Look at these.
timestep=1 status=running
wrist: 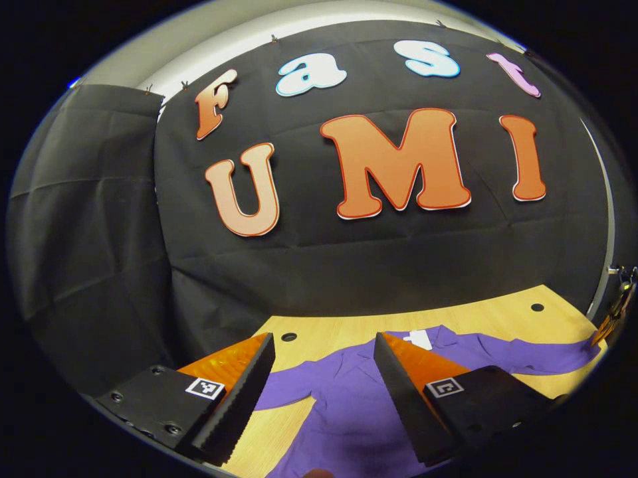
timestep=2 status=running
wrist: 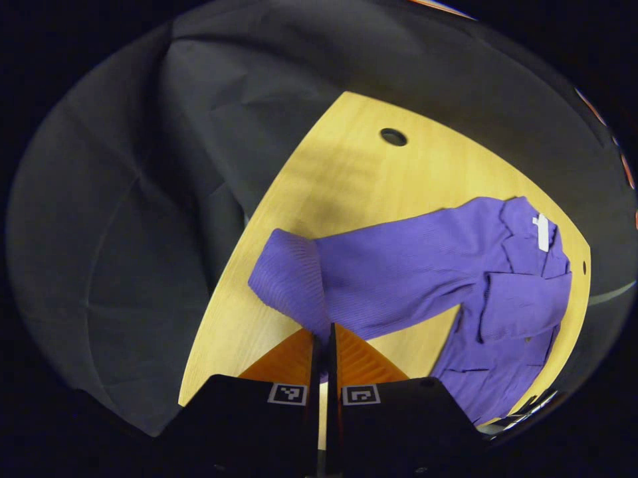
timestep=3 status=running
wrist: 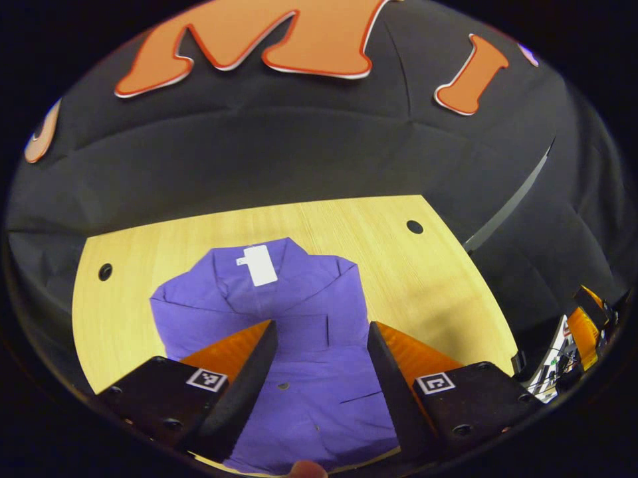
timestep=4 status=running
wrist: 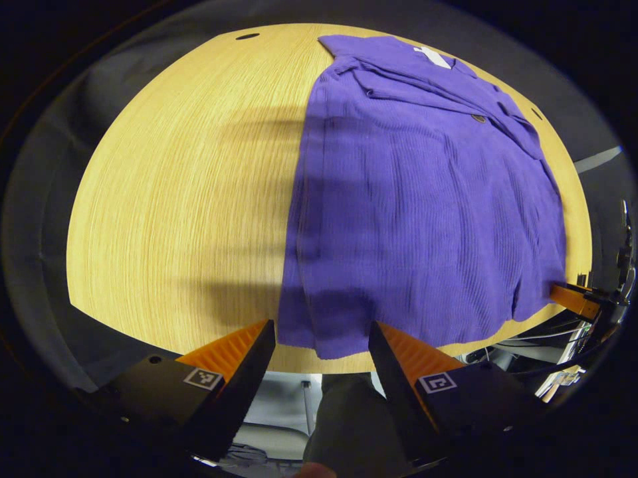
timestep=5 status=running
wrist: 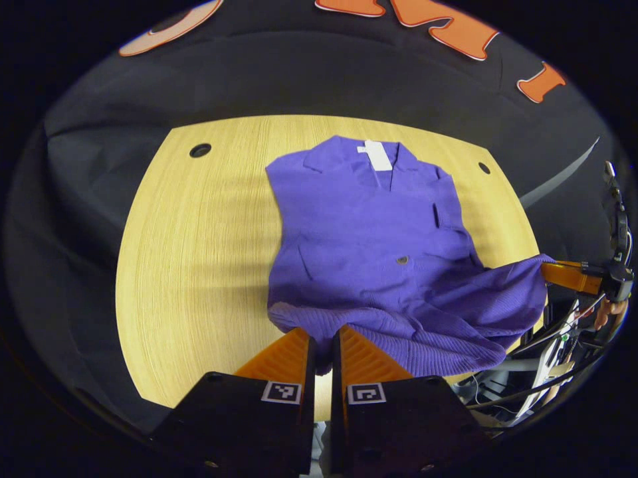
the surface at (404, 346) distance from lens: 163mm
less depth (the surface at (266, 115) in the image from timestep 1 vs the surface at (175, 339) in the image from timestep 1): the surface at (266, 115) in the image from timestep 1
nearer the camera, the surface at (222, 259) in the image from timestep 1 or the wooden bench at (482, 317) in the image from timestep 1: the wooden bench at (482, 317) in the image from timestep 1
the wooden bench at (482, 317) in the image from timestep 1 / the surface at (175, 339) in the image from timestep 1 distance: 1205mm
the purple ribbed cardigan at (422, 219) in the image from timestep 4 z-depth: 155mm
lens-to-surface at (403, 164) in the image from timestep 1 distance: 492mm
